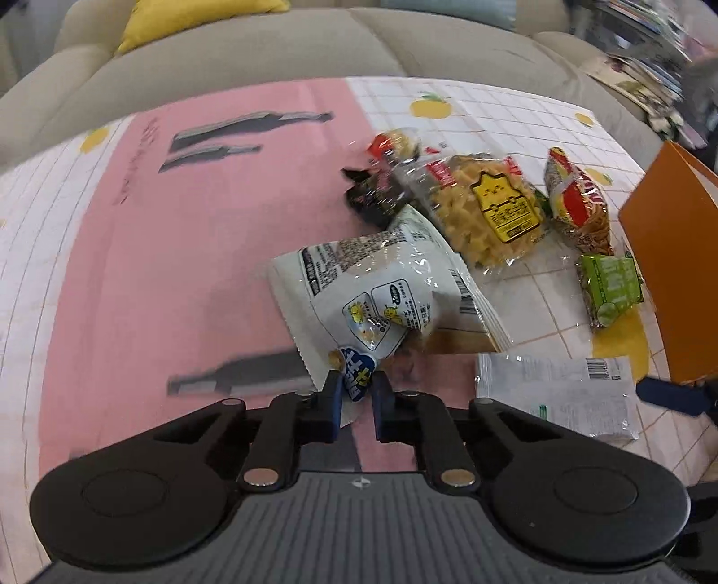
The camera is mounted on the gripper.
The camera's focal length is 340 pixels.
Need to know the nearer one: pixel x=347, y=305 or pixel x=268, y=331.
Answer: Pixel x=347, y=305.
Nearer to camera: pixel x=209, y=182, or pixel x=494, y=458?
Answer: Pixel x=494, y=458.
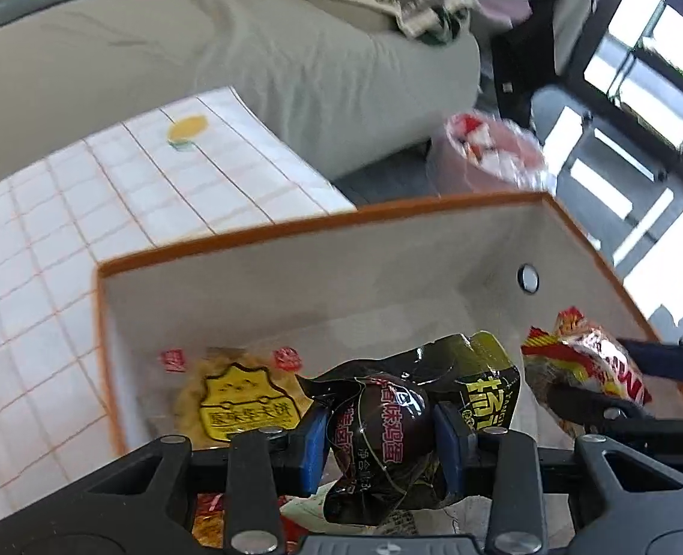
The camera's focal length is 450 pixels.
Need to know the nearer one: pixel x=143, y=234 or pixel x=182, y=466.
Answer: Pixel x=182, y=466.
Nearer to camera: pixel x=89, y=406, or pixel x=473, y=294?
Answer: Pixel x=89, y=406.
